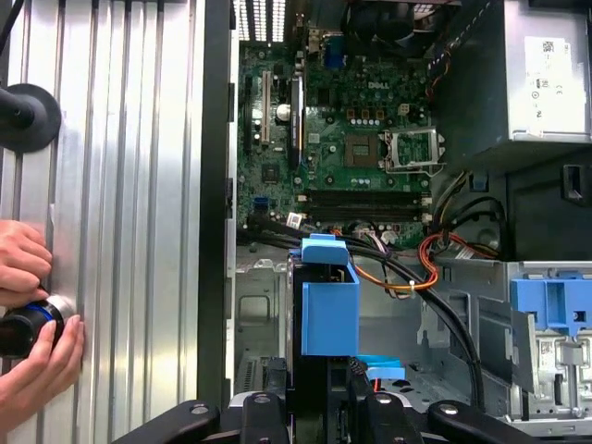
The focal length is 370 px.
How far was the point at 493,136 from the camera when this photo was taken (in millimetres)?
335

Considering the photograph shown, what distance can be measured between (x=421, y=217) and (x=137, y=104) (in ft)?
1.228

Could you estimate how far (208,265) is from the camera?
272 millimetres

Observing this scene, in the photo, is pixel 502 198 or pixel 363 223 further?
pixel 502 198

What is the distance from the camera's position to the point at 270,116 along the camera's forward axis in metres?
0.439

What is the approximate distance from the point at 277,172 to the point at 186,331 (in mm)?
218

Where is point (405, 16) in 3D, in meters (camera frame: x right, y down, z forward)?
(0.102, -0.196, 0.338)

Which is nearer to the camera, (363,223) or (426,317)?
(426,317)

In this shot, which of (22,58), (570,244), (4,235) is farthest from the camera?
(22,58)

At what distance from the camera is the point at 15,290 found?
1.262 feet

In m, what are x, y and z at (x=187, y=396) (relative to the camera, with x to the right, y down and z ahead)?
(-0.129, 0.201, 0.429)

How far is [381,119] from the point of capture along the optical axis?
0.452 metres

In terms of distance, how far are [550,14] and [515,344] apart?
29.2 centimetres

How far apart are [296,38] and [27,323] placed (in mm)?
429

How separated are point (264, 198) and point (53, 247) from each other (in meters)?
0.259

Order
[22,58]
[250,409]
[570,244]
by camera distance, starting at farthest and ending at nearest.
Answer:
[22,58] → [570,244] → [250,409]

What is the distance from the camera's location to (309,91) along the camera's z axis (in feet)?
1.472

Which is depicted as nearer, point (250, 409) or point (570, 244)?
point (250, 409)

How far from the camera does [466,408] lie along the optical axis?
10.5cm

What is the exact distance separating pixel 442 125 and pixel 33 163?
0.494 m

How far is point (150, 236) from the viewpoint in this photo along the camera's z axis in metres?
0.441

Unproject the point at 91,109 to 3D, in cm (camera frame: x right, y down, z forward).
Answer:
(-25.2, -14.3, 44.5)

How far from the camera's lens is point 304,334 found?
0.122m
